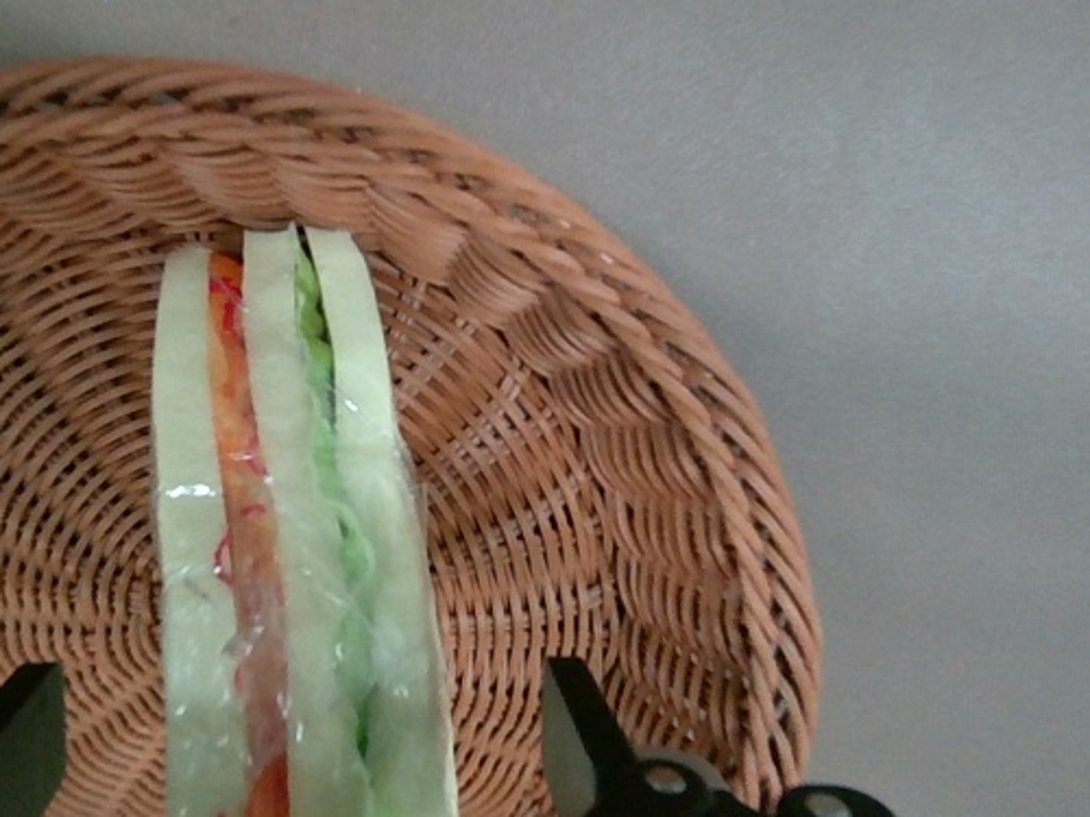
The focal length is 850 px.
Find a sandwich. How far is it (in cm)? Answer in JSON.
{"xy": [310, 726], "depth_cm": 15.8}
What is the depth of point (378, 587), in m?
0.168
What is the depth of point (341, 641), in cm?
16.2
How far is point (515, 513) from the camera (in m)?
0.224
